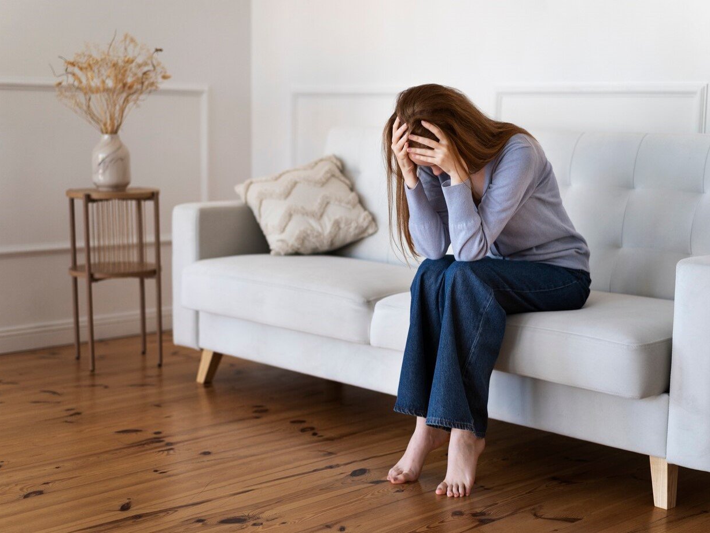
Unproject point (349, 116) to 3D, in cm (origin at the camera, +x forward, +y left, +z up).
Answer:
(408, 2, 66)

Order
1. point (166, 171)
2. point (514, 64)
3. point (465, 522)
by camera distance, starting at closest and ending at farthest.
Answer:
point (465, 522) < point (514, 64) < point (166, 171)

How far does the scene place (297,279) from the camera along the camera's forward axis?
285 cm

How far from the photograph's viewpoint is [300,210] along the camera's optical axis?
328 centimetres

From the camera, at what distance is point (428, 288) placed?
232cm

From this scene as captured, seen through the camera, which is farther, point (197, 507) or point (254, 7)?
point (254, 7)

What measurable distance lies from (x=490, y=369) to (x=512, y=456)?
16.9 inches

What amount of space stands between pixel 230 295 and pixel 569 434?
1.23 meters

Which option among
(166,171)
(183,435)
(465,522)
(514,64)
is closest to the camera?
(465,522)

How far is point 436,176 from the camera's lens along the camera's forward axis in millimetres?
2431

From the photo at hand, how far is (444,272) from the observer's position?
2323mm

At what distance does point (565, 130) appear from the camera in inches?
121

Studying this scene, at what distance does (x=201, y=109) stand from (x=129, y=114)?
1.27 ft

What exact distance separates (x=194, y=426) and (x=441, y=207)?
39.6 inches

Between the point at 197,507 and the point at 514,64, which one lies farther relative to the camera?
the point at 514,64

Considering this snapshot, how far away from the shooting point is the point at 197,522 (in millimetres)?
2058

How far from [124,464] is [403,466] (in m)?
0.73

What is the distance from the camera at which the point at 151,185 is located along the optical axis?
163 inches

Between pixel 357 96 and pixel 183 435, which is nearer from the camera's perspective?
pixel 183 435

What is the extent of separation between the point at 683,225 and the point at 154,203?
6.81ft

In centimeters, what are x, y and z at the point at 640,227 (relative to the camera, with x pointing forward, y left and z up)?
(268, -82, 11)

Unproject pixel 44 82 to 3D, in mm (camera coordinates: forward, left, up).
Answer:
(3730, 1244, 736)

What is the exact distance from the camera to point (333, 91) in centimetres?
412
